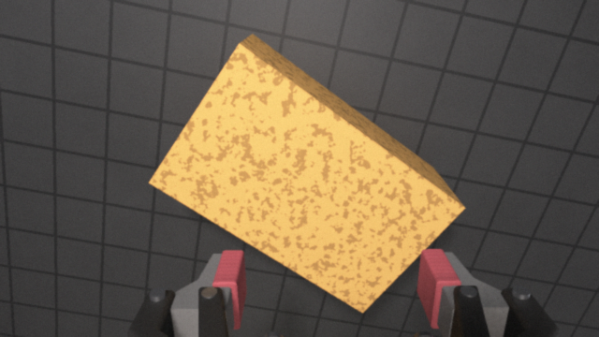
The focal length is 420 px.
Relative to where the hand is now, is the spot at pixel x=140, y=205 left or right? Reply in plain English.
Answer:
Relative to the gripper, the spot at pixel x=140, y=205 is on the left.
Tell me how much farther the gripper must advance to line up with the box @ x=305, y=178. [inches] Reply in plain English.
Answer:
For the fingertips to be even with the box @ x=305, y=178, the arm must advance 2.3 in.
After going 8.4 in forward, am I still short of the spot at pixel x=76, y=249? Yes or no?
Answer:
No.
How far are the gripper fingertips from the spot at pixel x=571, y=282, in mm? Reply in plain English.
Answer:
From the fingertips, the distance to the spot at pixel x=571, y=282 comes to 224 mm.
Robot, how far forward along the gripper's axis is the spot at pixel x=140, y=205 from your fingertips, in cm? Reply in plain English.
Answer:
The remaining forward travel before the fingers are even with the spot at pixel x=140, y=205 is 11.2 cm.
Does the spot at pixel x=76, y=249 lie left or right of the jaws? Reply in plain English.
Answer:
Measured against the claw, the spot at pixel x=76, y=249 lies left.
